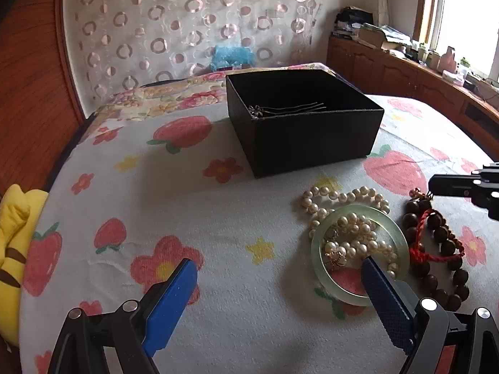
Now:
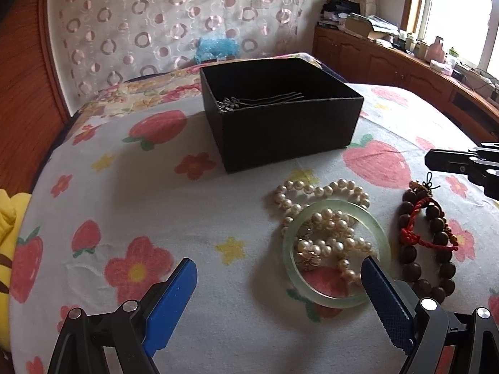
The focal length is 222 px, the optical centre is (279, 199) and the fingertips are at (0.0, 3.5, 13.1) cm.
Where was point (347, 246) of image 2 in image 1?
[370, 248]
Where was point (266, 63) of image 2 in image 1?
[288, 73]
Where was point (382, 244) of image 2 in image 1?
[401, 247]
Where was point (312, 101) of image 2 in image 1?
[336, 112]
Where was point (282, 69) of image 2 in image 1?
[305, 80]
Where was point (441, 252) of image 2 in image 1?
[450, 263]
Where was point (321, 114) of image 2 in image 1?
[345, 125]
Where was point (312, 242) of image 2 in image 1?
[338, 244]
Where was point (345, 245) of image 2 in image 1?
[368, 247]
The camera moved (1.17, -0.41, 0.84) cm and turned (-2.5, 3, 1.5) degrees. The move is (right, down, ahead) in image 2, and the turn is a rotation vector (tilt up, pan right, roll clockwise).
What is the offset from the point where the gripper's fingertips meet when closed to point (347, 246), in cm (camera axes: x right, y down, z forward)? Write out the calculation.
In image 1: (370, 248)
Lens distortion: too large to triangulate
Depth ≈ 13.3 cm
Right of the camera ≈ 4.3 cm
Down from the camera ≈ 3.0 cm
Offset = (right, down, depth) − fingertips = (4.3, 3.0, 13.3) − (0.0, 3.5, 13.1) = (4.3, -0.5, 0.2) cm
Between the fingers? maybe
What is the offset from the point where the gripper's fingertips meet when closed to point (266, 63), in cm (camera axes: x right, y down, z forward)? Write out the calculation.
In image 1: (288, 73)
Lens distortion: too large to triangulate
Depth ≈ 23.0 cm
Right of the camera ≈ -1.6 cm
Down from the camera ≈ -16.3 cm
Offset = (right, down, depth) − fingertips = (-1.6, -16.3, 23.0) − (0.0, 3.5, 13.1) = (-1.6, -19.8, 9.9) cm
Between the fingers? no
